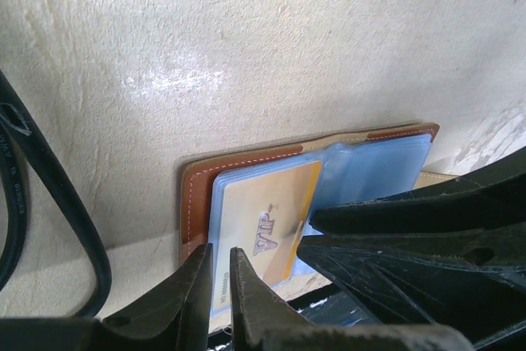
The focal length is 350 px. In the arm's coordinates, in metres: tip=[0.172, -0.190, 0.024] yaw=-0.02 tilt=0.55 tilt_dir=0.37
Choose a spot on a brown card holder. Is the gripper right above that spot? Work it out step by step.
Brown card holder: pixel (202, 171)
Where the gripper would land: (209, 236)
Gap right in the picture ≈ -0.001 m
Gap up in the picture ≈ 0.033 m
Picture right, in the arm's axes = (cos(yaw), sin(yaw)) = (cos(-0.02), sin(-0.02)) = (1.000, -0.020)
Picture up, in the arm's axes = (-sin(yaw), cos(yaw)) = (0.020, 1.000)
Move = gap right · picture right + gap up · picture up = -0.001 · (1.000, -0.020) + 0.033 · (0.020, 1.000) = (0.000, 0.033) m
Goal = tip + move = (0.172, -0.190) + (0.000, 0.033) = (0.172, -0.157) m
Distance to move = √(0.000² + 0.033²) = 0.033 m
Lined up (within 0.02 m)? 0.033 ≥ 0.02, so no
